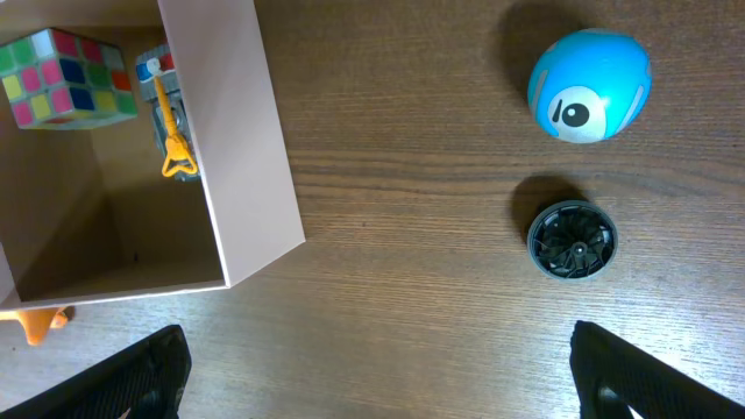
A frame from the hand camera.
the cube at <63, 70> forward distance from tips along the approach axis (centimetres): 20.2
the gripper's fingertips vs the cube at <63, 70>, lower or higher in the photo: lower
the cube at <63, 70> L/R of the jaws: left
